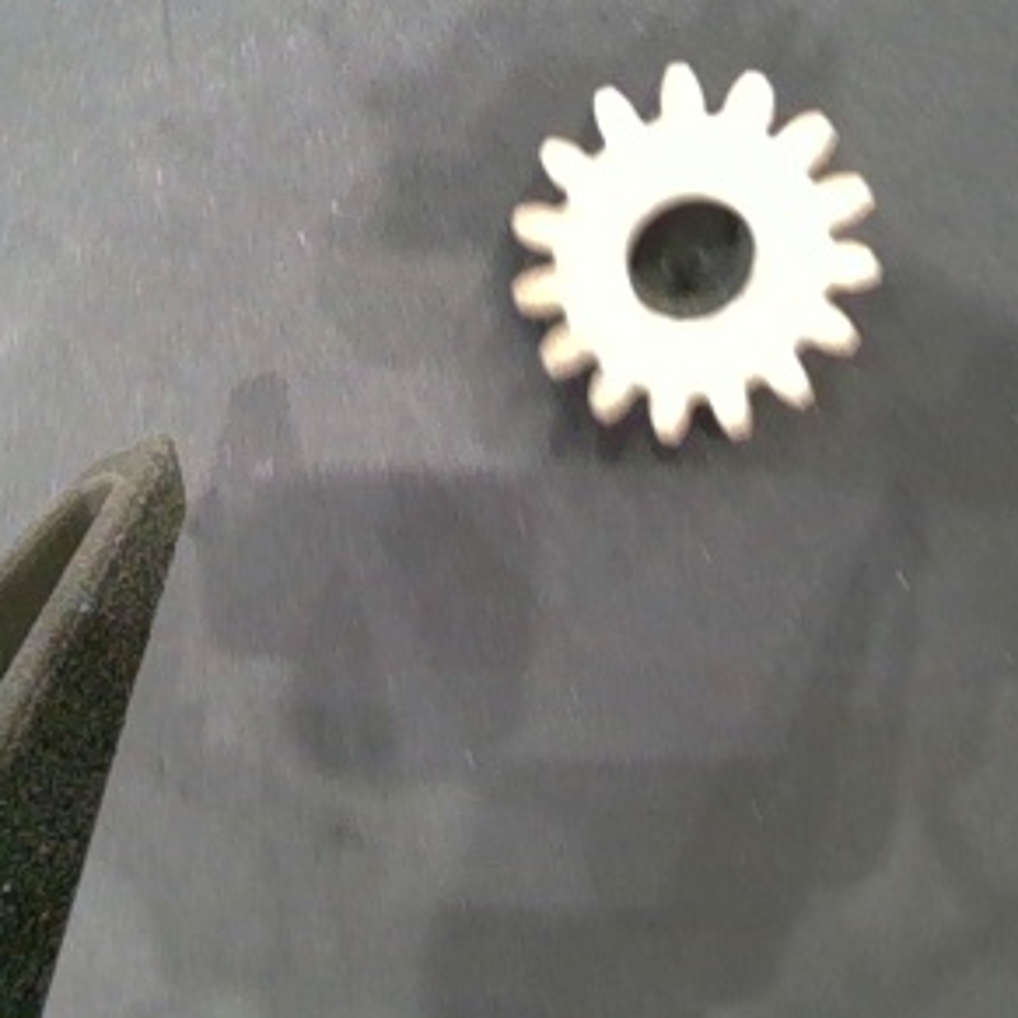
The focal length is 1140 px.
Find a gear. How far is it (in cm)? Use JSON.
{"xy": [690, 278], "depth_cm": 15.1}
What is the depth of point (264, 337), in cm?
16.5
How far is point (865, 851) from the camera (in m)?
0.19
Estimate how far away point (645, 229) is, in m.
0.13
